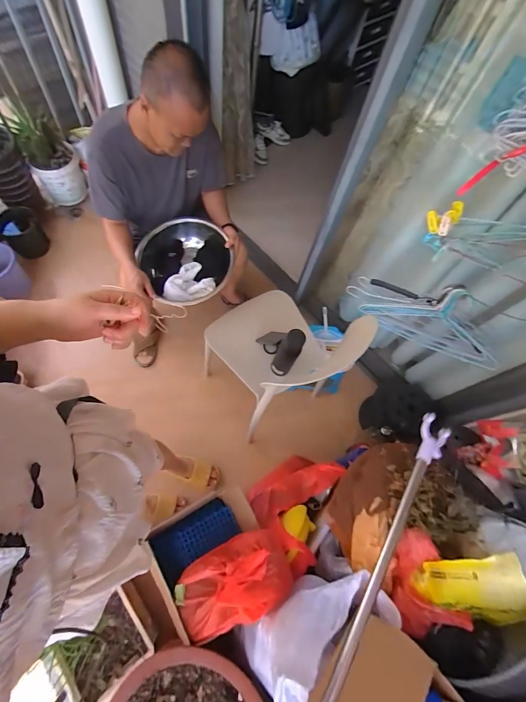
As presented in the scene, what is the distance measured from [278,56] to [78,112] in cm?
104.8

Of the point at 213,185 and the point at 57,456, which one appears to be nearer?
the point at 57,456

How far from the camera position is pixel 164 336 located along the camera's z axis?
1.424 metres

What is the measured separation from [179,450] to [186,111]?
1.179m

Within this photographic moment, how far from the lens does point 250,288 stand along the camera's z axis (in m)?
1.568

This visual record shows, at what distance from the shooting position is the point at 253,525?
3.205 feet

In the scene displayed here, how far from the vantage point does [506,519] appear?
81.2cm

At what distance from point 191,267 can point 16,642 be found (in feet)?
3.402

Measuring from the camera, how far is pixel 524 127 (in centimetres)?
60.0

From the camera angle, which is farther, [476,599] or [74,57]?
[74,57]

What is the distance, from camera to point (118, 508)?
1.363ft

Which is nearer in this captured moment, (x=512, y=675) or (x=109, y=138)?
(x=512, y=675)

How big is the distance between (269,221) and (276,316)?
2.844 feet

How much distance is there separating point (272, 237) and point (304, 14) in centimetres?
104.0

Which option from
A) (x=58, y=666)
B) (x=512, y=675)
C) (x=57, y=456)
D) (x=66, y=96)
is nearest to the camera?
(x=57, y=456)

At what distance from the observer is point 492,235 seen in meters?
0.767

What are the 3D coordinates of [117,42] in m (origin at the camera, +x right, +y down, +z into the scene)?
(-0.610, -1.280, 1.252)

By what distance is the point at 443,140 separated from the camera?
35.48 inches

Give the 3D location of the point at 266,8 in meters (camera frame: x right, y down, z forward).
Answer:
(0.008, -1.550, 1.415)

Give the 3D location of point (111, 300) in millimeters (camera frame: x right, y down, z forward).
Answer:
(-180, -60, 364)

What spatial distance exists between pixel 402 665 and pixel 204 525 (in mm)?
589

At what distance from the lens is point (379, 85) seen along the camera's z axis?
0.828 meters

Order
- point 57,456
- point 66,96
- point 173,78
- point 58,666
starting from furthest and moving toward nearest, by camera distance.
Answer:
point 66,96
point 58,666
point 173,78
point 57,456
